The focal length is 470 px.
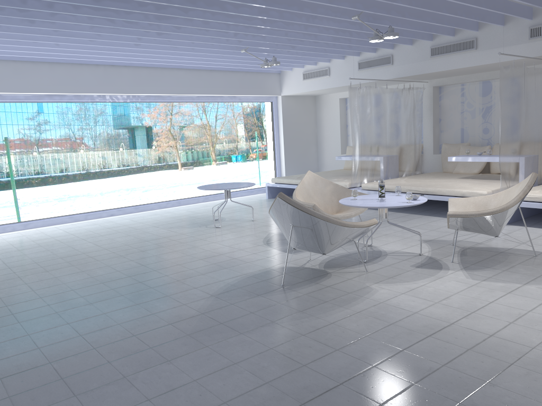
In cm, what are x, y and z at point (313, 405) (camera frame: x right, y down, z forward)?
(19, 91, 211)

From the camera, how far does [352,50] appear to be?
7.43 m

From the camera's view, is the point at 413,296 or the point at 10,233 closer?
the point at 413,296

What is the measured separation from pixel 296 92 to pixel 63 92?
4.34m

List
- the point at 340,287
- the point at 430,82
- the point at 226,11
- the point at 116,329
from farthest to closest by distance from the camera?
the point at 430,82
the point at 226,11
the point at 340,287
the point at 116,329

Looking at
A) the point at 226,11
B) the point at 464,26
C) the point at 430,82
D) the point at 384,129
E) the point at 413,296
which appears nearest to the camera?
the point at 413,296

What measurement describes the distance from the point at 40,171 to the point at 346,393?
805 cm

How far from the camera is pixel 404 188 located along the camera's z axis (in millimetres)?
6504

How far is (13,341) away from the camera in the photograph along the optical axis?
9.79 feet

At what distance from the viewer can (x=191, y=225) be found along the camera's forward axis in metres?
6.65

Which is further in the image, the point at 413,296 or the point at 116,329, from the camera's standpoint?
the point at 413,296

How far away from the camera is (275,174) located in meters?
10.1

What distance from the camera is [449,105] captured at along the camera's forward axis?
8188 mm

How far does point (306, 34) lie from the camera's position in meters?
6.33

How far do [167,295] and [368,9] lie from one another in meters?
3.60

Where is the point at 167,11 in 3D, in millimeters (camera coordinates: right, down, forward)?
(-1034, -1913, 4693)

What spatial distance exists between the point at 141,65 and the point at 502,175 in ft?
18.8

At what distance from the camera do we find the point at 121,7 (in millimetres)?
4402

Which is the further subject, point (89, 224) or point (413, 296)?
point (89, 224)

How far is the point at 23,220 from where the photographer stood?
8.52 m

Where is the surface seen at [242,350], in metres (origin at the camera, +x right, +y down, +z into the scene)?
(-0.16, 0.85, 2.68)

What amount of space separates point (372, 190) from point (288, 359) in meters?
4.80

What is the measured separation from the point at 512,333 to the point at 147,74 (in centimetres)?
691
